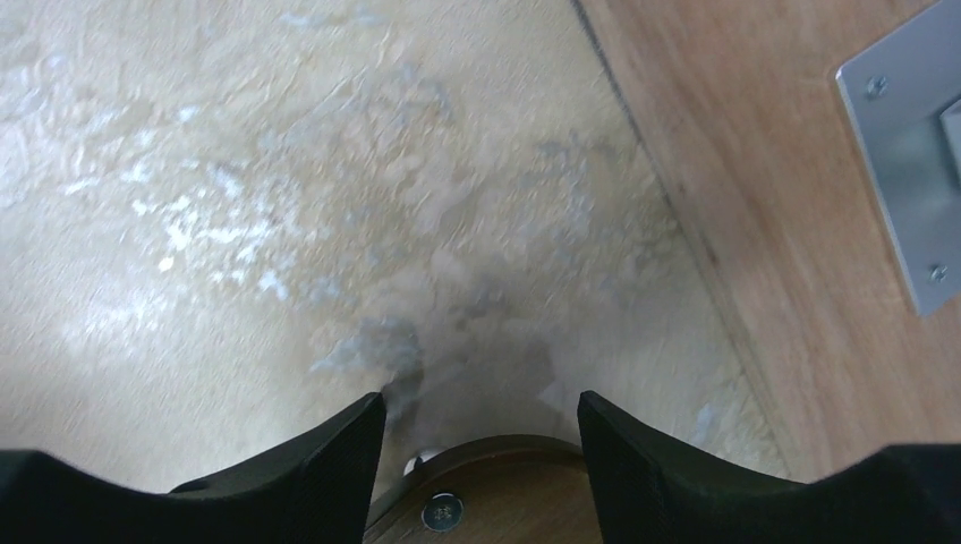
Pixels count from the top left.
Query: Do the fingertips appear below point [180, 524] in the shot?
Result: no
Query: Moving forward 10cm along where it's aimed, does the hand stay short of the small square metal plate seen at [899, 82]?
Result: no
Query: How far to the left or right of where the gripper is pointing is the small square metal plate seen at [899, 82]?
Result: right 14.2cm
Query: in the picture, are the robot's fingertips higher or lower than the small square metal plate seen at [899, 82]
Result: lower
